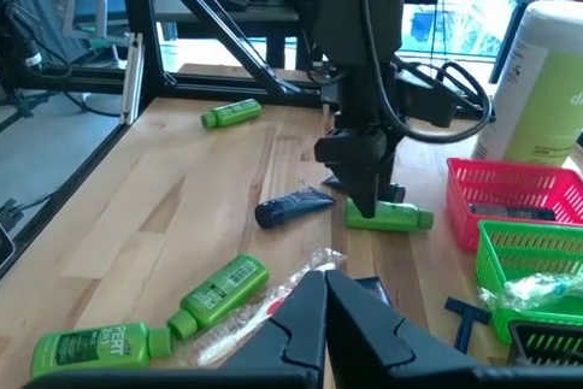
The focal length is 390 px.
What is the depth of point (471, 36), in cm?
299.0
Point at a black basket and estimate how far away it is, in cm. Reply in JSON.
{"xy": [547, 343], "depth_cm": 29.5}
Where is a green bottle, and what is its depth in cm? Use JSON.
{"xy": [221, 294], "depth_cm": 33.4}
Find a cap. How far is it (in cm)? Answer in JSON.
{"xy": [183, 325], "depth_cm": 31.2}
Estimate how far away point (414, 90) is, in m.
0.353
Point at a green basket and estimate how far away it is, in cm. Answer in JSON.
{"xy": [523, 248], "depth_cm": 38.5}
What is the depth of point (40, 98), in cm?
243.5
